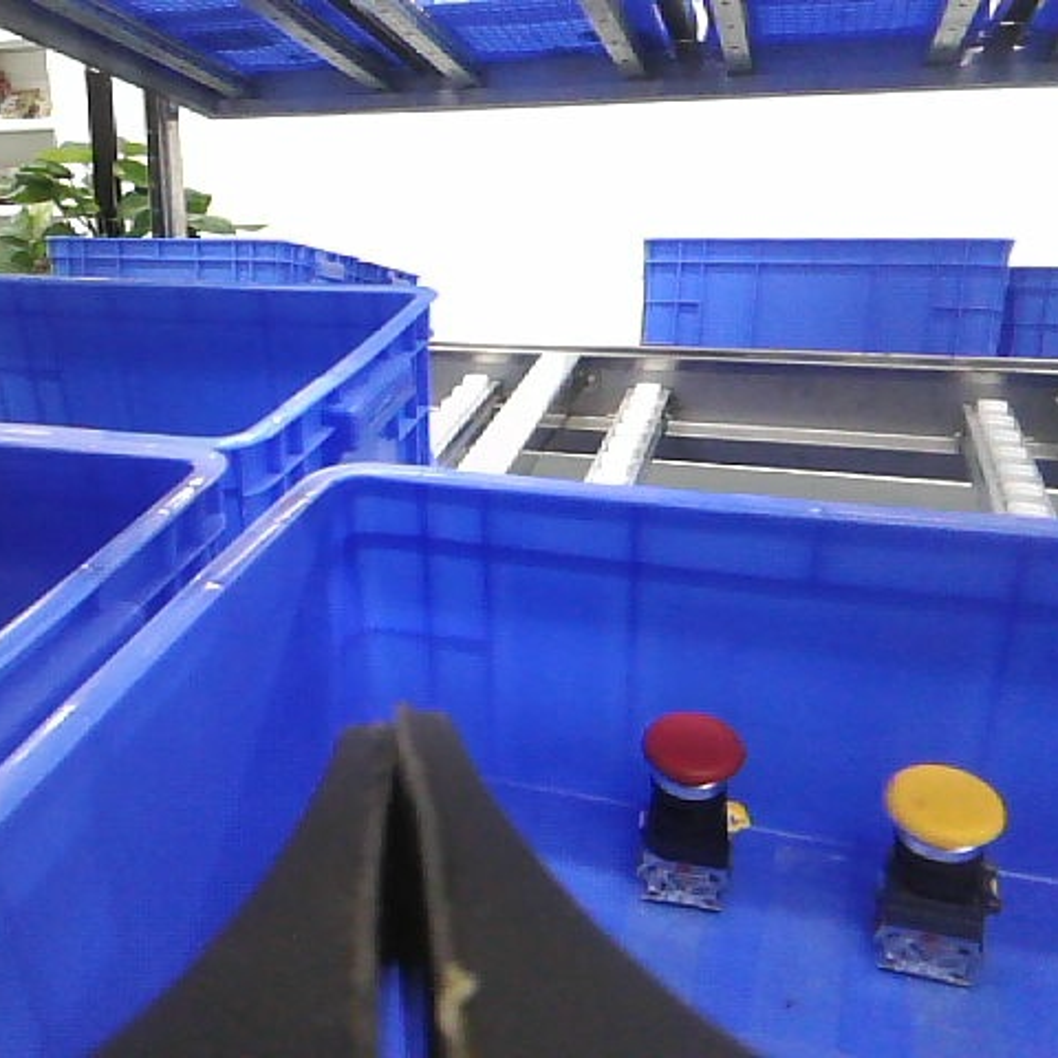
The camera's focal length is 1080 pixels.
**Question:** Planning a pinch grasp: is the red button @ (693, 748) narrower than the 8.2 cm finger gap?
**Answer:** yes

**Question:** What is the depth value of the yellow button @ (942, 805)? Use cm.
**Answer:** 39.1

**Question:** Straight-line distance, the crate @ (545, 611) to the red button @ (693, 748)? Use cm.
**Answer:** 8.6

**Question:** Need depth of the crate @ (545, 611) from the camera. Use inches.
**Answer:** 18.9

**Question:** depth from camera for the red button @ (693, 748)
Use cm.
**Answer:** 42.8

